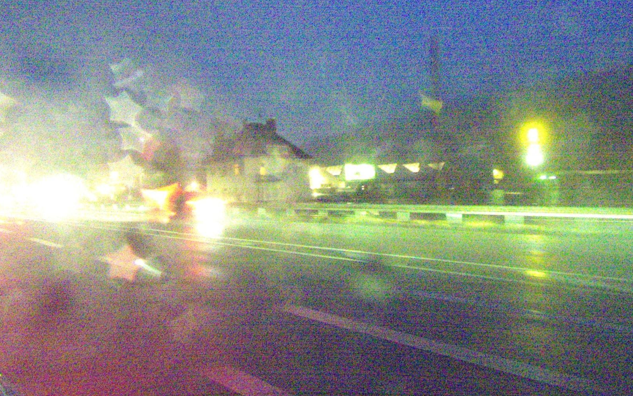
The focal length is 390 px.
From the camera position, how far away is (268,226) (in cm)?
1622

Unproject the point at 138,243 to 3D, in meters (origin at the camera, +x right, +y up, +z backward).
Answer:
(-5.18, -1.29, -11.42)

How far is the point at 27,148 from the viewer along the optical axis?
67.9 metres

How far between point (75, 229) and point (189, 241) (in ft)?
25.3

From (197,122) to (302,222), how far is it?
15.9 m

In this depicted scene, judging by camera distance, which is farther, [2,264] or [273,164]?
[273,164]

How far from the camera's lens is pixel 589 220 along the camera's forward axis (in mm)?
12084

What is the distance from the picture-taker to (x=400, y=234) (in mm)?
12758

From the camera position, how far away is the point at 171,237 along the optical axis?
12.7 metres

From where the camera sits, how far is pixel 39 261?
28.2ft

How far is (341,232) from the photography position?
1329 centimetres

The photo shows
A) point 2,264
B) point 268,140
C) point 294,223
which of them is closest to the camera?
point 2,264

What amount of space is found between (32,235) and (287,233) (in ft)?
30.5

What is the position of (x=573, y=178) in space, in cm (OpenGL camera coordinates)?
(2576, 191, -4002)

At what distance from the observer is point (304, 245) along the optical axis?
1048 cm

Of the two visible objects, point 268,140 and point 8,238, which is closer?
point 8,238

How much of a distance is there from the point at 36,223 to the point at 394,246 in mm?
19166

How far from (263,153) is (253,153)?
176cm

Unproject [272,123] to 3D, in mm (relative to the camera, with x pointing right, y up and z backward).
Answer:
(-7812, 12731, -68346)

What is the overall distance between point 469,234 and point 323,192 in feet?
216

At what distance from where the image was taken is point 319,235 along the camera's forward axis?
497 inches

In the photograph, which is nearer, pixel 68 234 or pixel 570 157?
pixel 68 234

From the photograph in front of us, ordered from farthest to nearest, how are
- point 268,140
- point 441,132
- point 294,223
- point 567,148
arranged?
point 268,140
point 567,148
point 441,132
point 294,223
